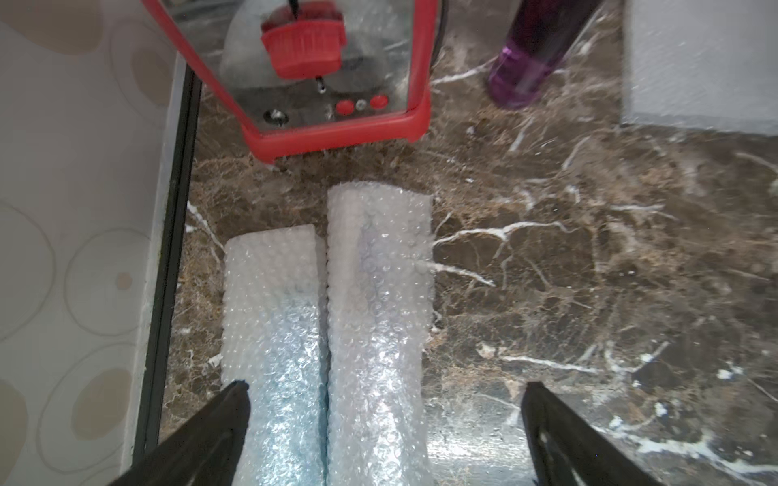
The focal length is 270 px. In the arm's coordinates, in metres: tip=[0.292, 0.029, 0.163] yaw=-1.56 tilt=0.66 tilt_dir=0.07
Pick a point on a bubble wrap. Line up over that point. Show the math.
Bubble wrap: at (379, 290)
Where the gripper would land: (392, 348)
Gap right in the picture ≈ -0.009 m
Gap up in the picture ≈ 0.036 m
Picture right, in the arm's axes = (cos(yaw), sin(yaw)) = (cos(-1.56), sin(-1.56)) = (0.011, -1.000)
Picture up, in the arm's axes = (-sin(yaw), cos(yaw)) = (1.000, 0.011)
Move = gap right · picture right + gap up · picture up = -0.009 · (0.011, -1.000) + 0.036 · (1.000, 0.011) = (0.036, 0.009) m
Target = tip + move = (0.292, 0.029) + (0.036, 0.009) = (0.328, 0.038) m
Distance to move = √(0.036² + 0.009²) = 0.037 m
Lined up to begin with (within 0.02 m)? 0.037 ≥ 0.02, so no
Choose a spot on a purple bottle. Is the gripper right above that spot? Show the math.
Purple bottle: at (549, 22)
Where the gripper would land: (392, 348)
Gap right in the picture ≈ 0.113 m
Gap up in the picture ≈ 0.209 m
Picture right, in the arm's axes = (cos(yaw), sin(yaw)) = (cos(-1.56), sin(-1.56)) = (0.011, -1.000)
Picture up, in the arm's axes = (-sin(yaw), cos(yaw)) = (1.000, 0.011)
Move = gap right · picture right + gap up · picture up = 0.113 · (0.011, -1.000) + 0.209 · (1.000, 0.011) = (0.210, -0.111) m
Target = tip + move = (0.292, 0.029) + (0.210, -0.111) = (0.502, -0.082) m
Distance to move = √(0.210² + (-0.111)²) = 0.238 m
Lined up (within 0.02 m)? 0.238 ≥ 0.02, so no
